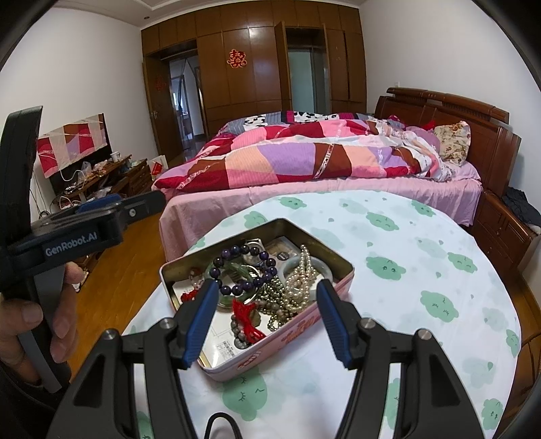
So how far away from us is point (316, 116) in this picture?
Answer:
189.2 cm
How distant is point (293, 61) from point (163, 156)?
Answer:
289.7 cm
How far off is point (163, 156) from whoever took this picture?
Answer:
279.3 cm
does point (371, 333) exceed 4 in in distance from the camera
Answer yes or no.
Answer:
no
